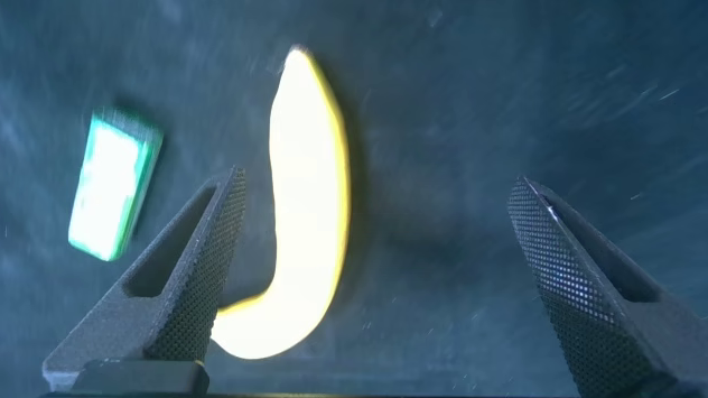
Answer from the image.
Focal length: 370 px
Query: What's the depth to the surface at 262,157 (mm)? Reply in plain English.
Result: It's about 190 millimeters away.
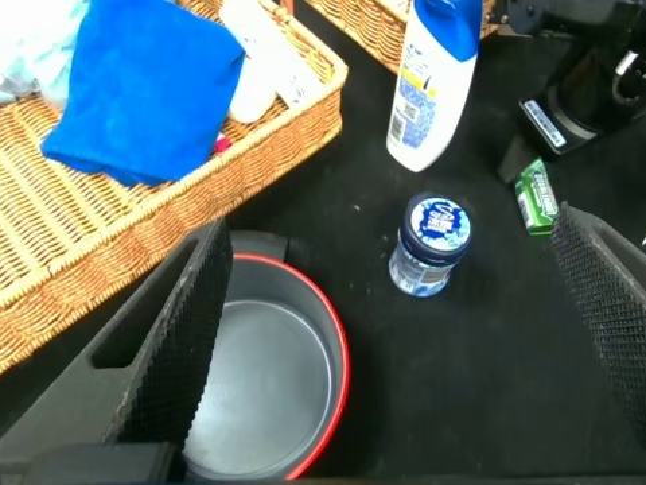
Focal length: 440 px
Query: What's the depth to the surface at 111,174 (mm)? Reply in plain English.
Result: It's about 368 millimeters away.
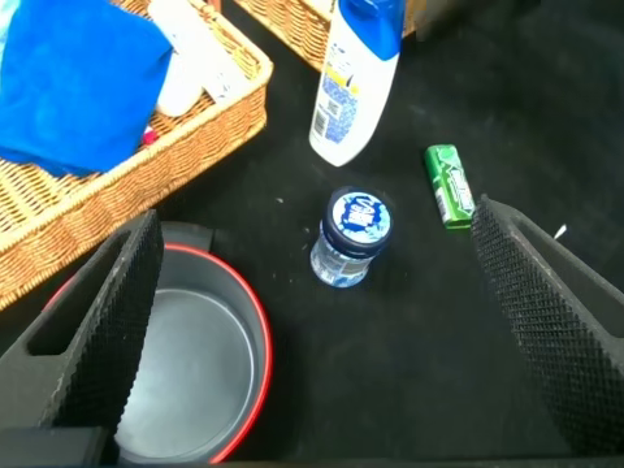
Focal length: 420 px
Query: What's the depth to the surface at 48,438 (mm)? Reply in plain English.
Result: It's about 58 millimeters away.
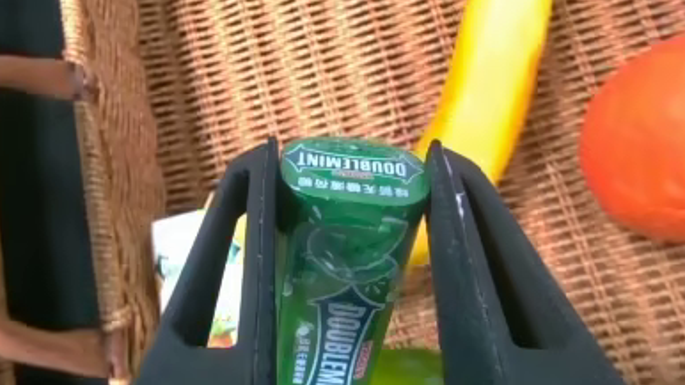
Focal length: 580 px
Query: What's the depth to the surface at 70,240 (mm)? Reply in plain English.
Result: It's about 283 millimeters away.
